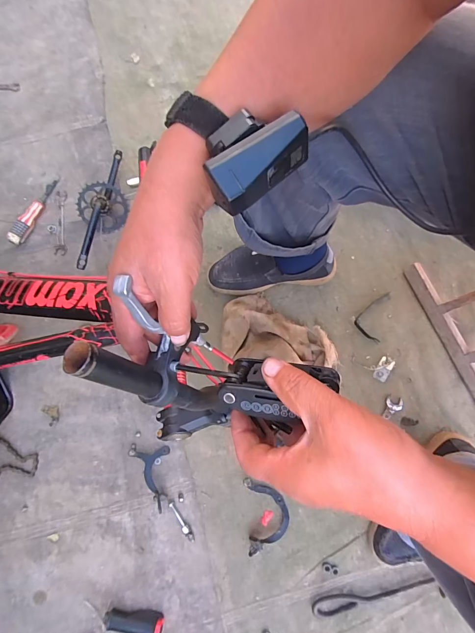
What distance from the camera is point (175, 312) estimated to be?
248 millimetres

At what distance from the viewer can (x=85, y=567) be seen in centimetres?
62.1

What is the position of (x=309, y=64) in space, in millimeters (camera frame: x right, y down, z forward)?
(46, -161, 214)

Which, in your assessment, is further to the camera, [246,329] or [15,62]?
[15,62]

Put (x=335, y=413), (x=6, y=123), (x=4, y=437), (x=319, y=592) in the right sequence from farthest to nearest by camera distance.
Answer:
1. (x=6, y=123)
2. (x=4, y=437)
3. (x=319, y=592)
4. (x=335, y=413)

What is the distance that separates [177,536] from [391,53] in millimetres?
756

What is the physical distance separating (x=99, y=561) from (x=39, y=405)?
320mm

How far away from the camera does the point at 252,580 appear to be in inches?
24.17

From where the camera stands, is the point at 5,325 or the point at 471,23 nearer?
the point at 471,23

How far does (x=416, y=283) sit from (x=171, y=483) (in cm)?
65.3

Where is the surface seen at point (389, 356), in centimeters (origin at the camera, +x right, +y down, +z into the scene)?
(31.4, 8.4, 69.0)

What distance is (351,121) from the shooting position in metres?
0.29

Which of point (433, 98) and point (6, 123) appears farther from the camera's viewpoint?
point (6, 123)

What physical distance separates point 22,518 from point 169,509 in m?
0.28

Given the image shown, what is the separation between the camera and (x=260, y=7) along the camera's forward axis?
0.681ft

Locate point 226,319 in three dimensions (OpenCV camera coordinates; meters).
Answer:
(-0.021, 0.005, 0.678)

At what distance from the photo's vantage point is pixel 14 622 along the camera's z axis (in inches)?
23.72

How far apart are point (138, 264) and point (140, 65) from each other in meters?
0.90

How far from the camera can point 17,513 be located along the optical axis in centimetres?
64.5

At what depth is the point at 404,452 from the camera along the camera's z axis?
19.2 cm

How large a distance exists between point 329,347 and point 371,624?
1.638ft

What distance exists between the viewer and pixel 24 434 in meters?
0.68

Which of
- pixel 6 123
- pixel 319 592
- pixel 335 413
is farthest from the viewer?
pixel 6 123
